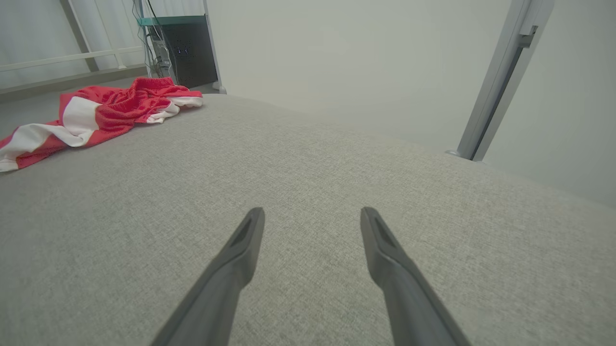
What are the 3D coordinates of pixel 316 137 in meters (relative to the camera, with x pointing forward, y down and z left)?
(0.313, -0.073, -0.013)

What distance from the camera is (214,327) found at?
0.203 feet

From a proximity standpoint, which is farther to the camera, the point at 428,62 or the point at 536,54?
the point at 428,62

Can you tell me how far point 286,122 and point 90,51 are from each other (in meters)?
2.910

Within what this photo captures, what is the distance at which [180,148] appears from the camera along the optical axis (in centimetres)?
27.7

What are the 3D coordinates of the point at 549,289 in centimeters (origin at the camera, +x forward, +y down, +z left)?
(13.2, 5.7, -14.2)

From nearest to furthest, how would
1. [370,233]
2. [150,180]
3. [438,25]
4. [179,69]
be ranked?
[370,233]
[150,180]
[438,25]
[179,69]

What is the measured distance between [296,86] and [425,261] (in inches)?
30.85

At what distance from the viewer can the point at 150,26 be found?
5.098 ft

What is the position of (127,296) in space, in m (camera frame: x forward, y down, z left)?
(0.135, 0.060, 0.103)

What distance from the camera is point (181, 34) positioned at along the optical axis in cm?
166.3

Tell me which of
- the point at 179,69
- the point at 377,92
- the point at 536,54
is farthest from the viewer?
the point at 179,69

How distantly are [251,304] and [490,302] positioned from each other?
129 mm

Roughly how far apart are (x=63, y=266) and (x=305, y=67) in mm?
758

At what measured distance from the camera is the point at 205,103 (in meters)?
0.453

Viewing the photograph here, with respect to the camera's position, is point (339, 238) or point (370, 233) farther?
point (339, 238)

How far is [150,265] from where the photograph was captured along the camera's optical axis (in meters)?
0.150

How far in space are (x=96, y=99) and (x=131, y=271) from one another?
354mm

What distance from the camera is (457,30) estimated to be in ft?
1.533

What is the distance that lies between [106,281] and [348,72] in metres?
0.694

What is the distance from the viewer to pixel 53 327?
0.124 m

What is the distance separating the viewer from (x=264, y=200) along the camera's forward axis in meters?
0.197

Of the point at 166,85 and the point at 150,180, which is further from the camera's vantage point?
the point at 166,85
